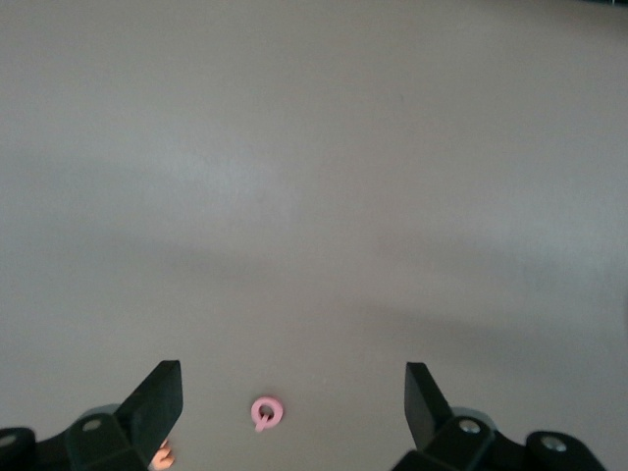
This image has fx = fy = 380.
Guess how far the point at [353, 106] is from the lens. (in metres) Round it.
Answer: The camera is 0.38 metres from the point at [353, 106].
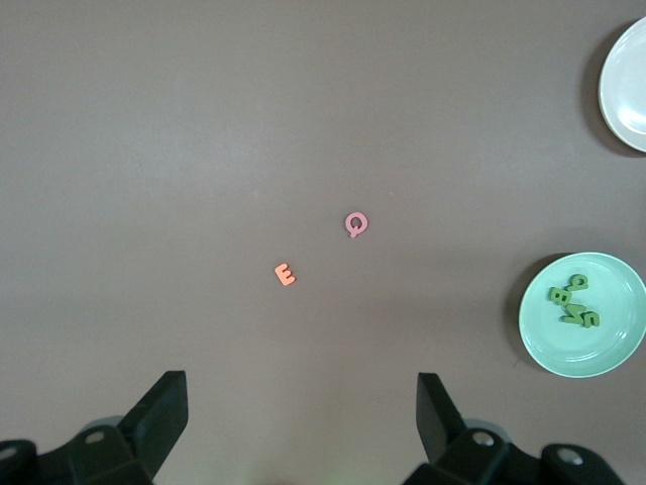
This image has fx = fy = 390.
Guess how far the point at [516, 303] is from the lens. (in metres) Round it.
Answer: The camera is 0.62 metres from the point at [516, 303].
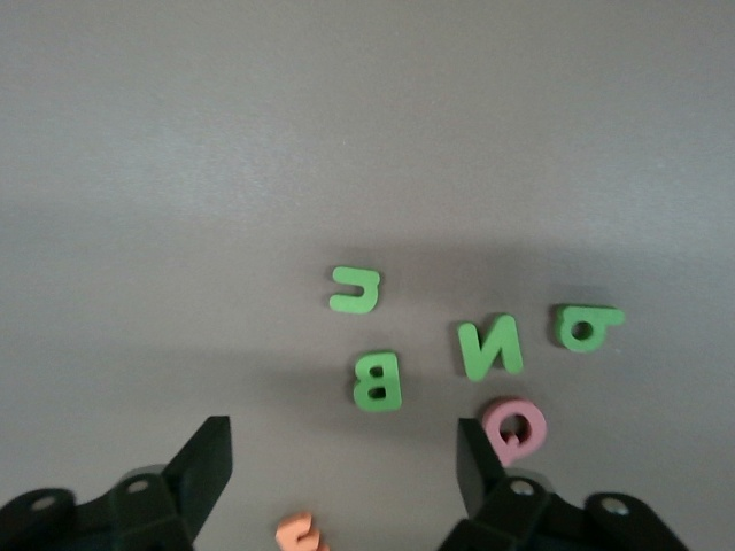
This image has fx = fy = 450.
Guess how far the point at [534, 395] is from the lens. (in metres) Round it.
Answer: The camera is 0.24 metres from the point at [534, 395].
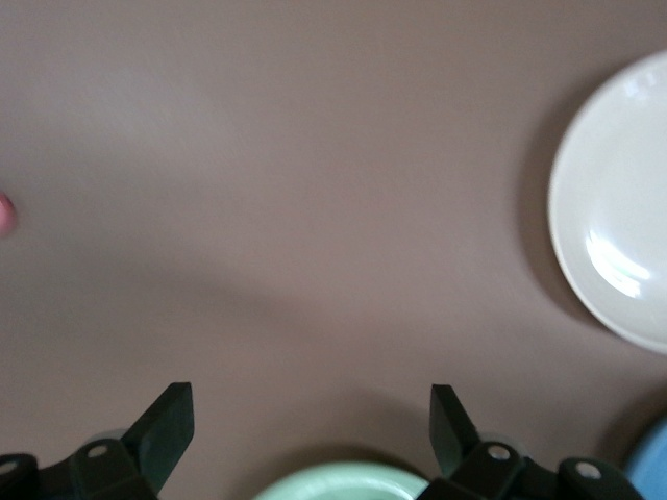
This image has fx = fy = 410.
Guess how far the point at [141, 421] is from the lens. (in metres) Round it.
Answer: The camera is 0.12 metres from the point at [141, 421].
